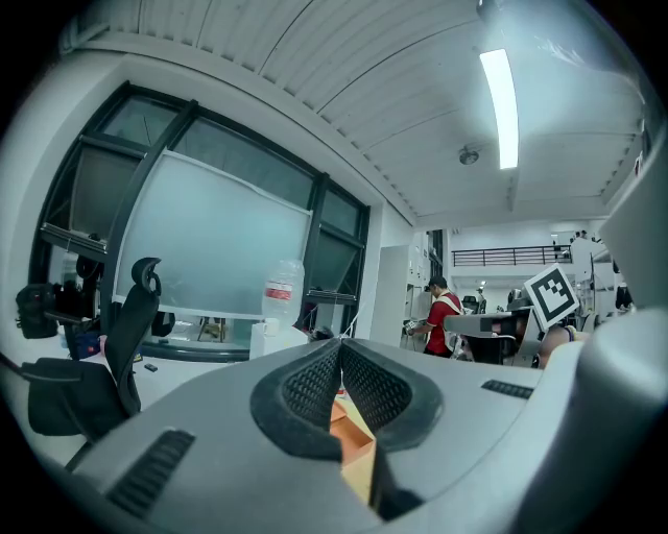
From this vantage point, how far off is pixel [197, 332] in m? Answer in a sentence.
Answer:
In camera coordinates, pixel [197, 332] has a depth of 1.14 m.
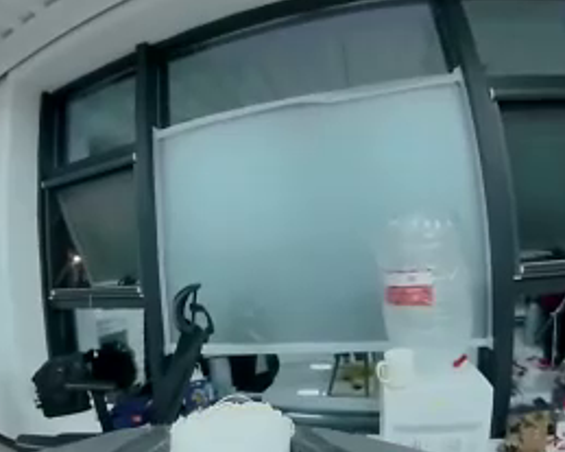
From this vantage point, how far off is pixel [46, 97] in m? Answer in a sentence.
Answer:
In camera coordinates, pixel [46, 97] has a depth of 1.95 m.
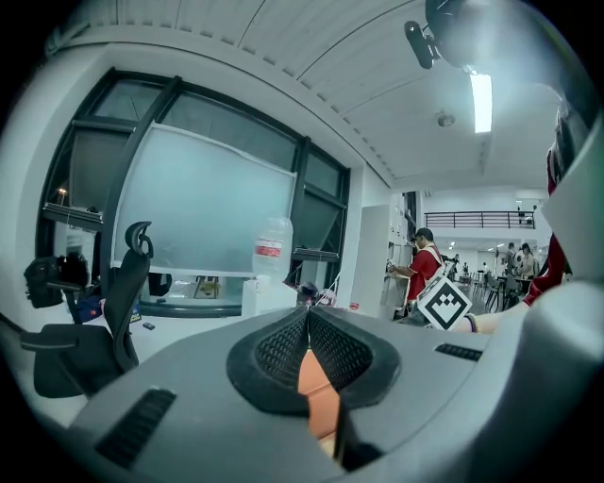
From this vantage point, how far off is pixel [252, 123] in m? Answer in a sentence.
Answer:
In camera coordinates, pixel [252, 123] has a depth of 1.29 m.
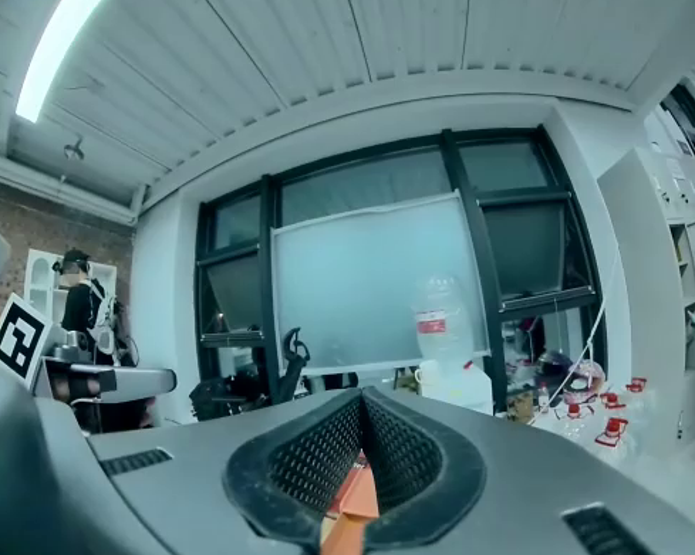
From this vantage point, how far off is pixel [323, 87] in m? Answer in a sentence.
Answer:
In camera coordinates, pixel [323, 87] has a depth of 1.34 m.
